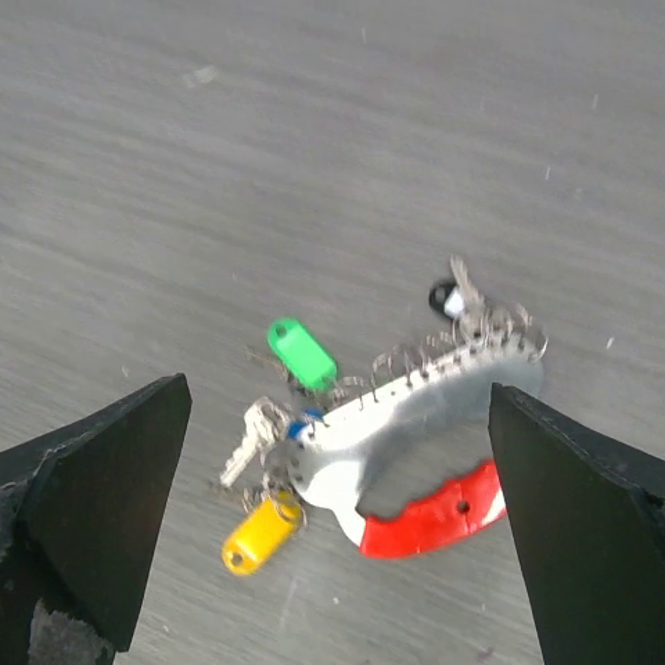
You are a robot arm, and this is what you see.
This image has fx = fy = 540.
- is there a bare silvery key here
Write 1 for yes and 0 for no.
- 1
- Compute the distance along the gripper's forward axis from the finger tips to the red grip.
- 2.8 cm
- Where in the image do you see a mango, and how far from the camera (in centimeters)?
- The camera can't see the mango from here.
